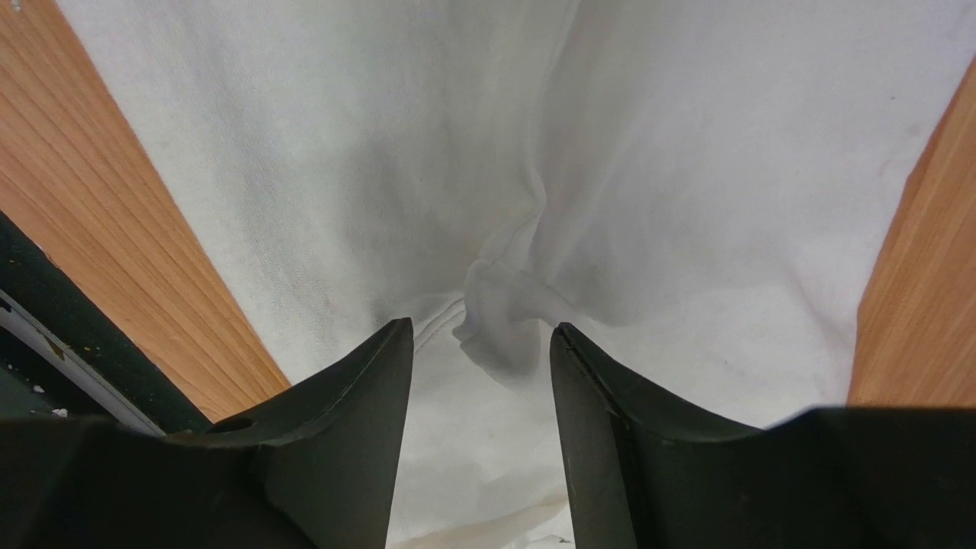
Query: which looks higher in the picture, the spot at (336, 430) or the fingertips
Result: The fingertips
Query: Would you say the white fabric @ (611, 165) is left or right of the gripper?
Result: Right
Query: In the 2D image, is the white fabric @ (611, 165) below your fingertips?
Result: No
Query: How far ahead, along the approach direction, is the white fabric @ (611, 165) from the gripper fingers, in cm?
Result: 3.5 cm
